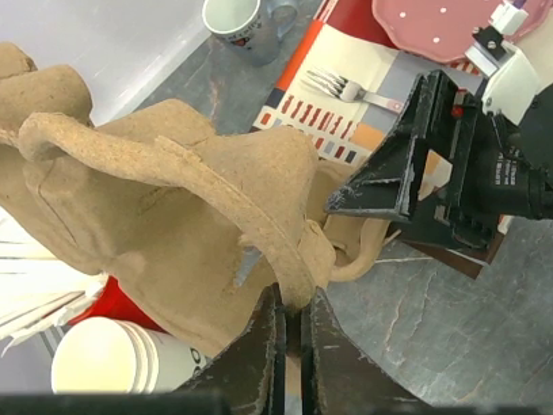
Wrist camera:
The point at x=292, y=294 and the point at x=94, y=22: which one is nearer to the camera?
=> the point at x=292, y=294
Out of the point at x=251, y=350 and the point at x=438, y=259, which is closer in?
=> the point at x=251, y=350
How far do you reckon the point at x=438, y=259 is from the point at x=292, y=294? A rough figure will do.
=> around 415 millimeters
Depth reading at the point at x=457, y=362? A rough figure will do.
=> around 475 millimeters
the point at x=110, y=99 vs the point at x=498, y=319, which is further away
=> the point at x=110, y=99
